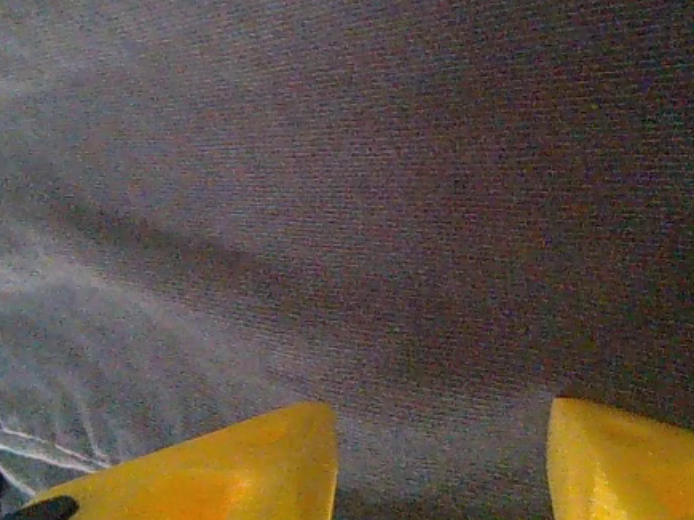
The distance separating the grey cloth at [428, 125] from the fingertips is 5 cm.
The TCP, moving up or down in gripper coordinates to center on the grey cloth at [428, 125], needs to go 4 cm up.
